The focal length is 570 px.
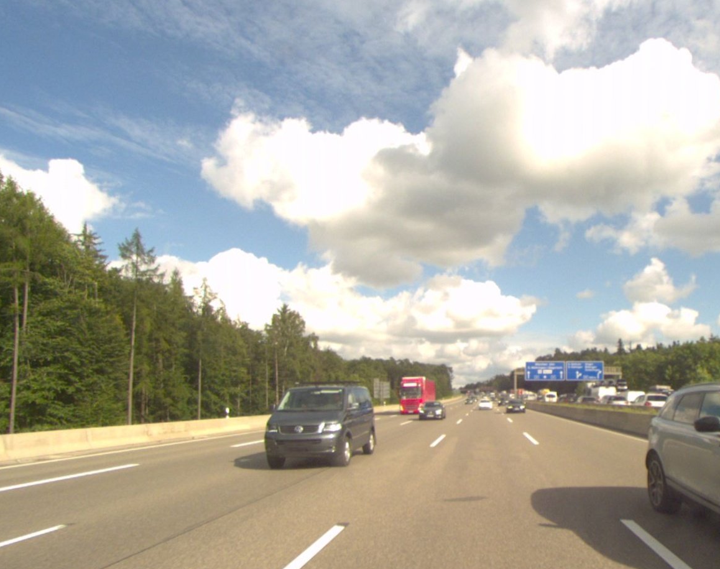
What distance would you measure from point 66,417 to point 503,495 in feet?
198

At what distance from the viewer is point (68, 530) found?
834cm

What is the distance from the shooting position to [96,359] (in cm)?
6247

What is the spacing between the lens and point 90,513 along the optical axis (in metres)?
9.51

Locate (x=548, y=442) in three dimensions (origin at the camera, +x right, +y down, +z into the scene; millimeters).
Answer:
(6661, 5427, 18452)

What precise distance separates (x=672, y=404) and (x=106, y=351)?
6245 centimetres

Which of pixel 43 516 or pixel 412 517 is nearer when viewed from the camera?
pixel 412 517

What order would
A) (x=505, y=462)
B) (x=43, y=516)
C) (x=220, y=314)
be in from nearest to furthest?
1. (x=43, y=516)
2. (x=505, y=462)
3. (x=220, y=314)

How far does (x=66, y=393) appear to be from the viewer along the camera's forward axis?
221 ft

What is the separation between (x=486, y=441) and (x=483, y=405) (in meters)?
55.5

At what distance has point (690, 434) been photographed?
6164 millimetres

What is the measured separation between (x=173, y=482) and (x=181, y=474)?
5.39 feet

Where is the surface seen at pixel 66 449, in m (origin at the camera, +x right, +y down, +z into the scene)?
(-9.64, 5.79, 21.01)

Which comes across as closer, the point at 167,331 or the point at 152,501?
the point at 152,501

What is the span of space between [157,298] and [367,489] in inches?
2766

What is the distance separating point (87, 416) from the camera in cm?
5779

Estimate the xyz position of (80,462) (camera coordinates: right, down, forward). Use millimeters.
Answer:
(-8444, 5685, 19135)

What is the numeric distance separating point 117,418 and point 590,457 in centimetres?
5349

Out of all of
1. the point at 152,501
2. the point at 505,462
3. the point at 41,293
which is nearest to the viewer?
the point at 152,501

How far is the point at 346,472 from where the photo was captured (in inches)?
511

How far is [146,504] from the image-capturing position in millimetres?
10161

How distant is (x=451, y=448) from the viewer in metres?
18.0

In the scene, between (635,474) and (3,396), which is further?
(3,396)
